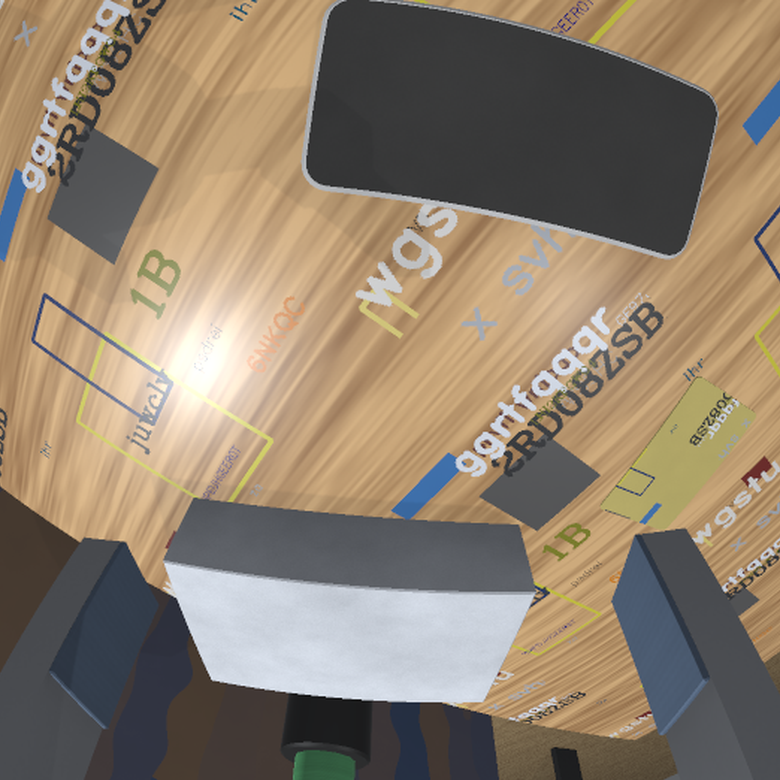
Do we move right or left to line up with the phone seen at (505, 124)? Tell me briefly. Right, that's it.
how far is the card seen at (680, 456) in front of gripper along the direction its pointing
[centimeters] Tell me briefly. Looks like 11.7 cm.
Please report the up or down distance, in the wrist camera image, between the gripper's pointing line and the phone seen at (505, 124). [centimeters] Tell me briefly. A correction of 9.2 cm up.
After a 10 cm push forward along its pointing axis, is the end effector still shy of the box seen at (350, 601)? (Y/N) N
